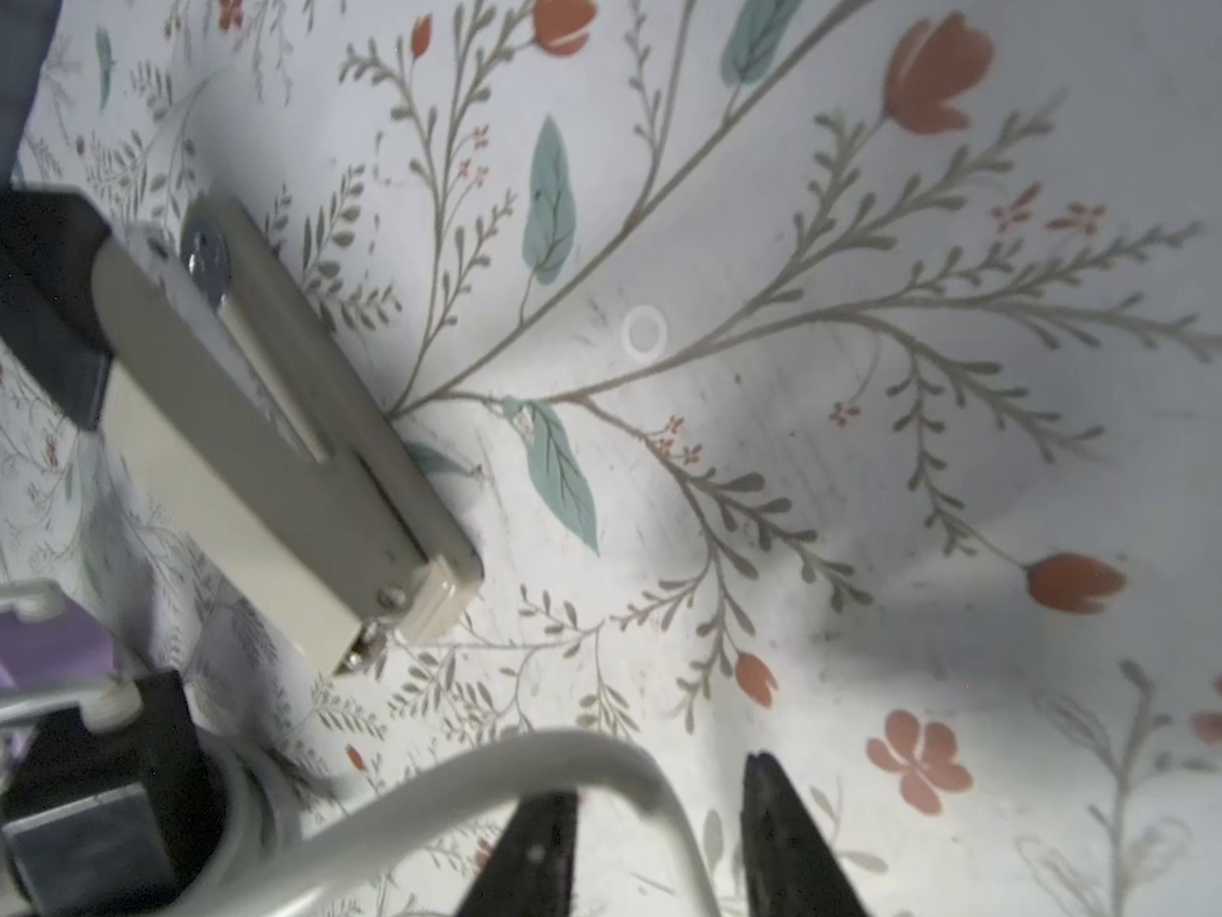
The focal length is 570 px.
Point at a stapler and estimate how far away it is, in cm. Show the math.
Location: (212, 382)
Edges: (52, 190), (422, 641)
Span in pixels = √((422 − 52)² + (641 − 190)²) = 583 px
Actual span ≈ 14.1 cm
Depth = focal length × actual span / span in pixels = 570 × 14.1 / 583 = 13.8 cm
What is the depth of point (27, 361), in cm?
13.6
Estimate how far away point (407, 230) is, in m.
0.14
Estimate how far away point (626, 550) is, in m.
0.13
